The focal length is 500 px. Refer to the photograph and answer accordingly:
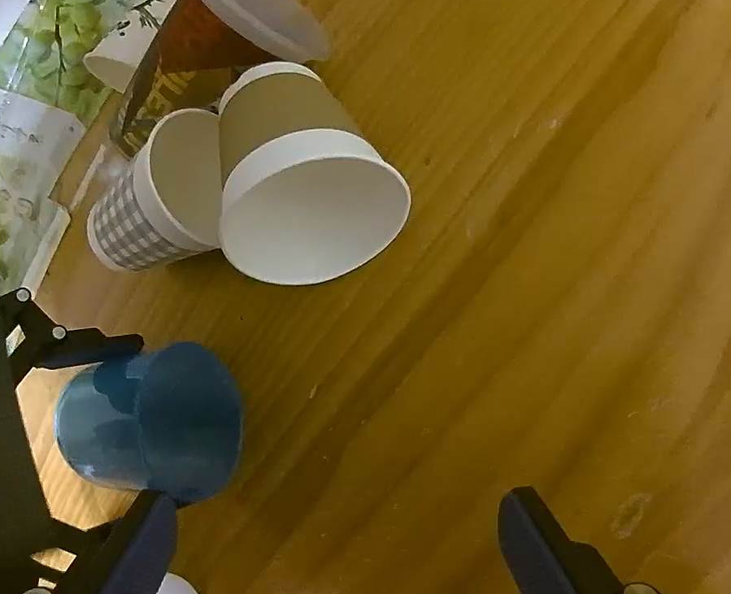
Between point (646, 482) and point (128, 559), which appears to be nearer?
point (128, 559)

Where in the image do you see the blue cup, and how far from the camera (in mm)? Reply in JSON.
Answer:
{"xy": [153, 422], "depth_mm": 188}

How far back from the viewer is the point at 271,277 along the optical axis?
8.02 inches

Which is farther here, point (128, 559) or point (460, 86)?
point (460, 86)

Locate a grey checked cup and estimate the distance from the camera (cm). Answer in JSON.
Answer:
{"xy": [153, 201], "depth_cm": 19.8}

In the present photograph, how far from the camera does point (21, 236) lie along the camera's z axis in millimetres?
405

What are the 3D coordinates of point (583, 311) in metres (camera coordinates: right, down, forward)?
(0.079, 0.004, 0.171)

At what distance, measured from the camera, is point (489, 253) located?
0.19 metres

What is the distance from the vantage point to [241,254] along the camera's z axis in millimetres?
187

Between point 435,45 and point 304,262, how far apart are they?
0.12 metres

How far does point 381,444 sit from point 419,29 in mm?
199

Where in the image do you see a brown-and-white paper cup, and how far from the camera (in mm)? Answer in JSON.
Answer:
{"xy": [307, 186], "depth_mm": 171}

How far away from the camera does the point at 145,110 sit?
0.23m

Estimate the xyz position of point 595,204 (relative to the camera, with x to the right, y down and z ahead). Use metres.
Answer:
(0.087, -0.037, 0.175)

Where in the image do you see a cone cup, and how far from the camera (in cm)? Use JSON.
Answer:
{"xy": [217, 30], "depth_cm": 19.6}

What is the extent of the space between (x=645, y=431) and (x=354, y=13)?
0.815ft

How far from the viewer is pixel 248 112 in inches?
7.46

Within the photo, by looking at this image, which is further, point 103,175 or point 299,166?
point 103,175

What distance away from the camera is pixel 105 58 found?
0.26 m

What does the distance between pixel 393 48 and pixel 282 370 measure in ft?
0.55

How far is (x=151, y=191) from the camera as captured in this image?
196 millimetres
